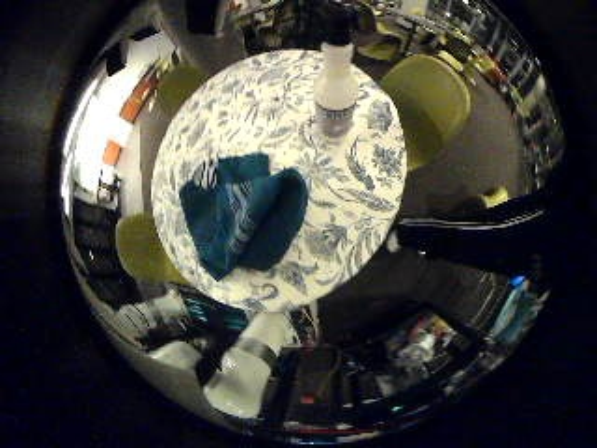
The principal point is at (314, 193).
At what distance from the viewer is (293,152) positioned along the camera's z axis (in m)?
0.333

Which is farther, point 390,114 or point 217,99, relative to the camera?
point 217,99

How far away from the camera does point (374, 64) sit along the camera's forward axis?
1.350 m

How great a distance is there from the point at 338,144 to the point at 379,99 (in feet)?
0.662

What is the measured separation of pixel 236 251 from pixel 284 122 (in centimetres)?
32.5

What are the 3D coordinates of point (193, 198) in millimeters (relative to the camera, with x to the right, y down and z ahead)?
(-315, 27, 282)

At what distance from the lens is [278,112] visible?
0.365 meters

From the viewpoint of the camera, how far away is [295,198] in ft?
0.749

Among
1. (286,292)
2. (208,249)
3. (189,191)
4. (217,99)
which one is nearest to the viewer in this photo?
(208,249)

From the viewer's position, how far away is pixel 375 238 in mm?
278

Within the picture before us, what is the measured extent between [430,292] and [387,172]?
150.6 cm

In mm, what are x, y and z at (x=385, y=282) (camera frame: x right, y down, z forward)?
(573, 805, 990)

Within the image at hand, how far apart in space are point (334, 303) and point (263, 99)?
141.0 cm

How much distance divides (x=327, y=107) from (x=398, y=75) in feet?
1.887

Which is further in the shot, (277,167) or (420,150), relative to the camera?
(420,150)

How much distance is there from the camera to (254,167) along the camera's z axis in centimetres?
31.1

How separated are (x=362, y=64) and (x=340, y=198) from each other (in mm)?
1950

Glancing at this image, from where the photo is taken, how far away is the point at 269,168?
31.9cm

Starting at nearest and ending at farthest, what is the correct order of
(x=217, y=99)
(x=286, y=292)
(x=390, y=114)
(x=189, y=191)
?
(x=286, y=292)
(x=189, y=191)
(x=390, y=114)
(x=217, y=99)

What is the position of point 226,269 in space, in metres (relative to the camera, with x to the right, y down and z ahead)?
(-0.176, 0.157, 0.218)

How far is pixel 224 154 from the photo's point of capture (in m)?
0.350

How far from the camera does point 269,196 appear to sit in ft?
0.680

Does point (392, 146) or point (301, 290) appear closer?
point (301, 290)
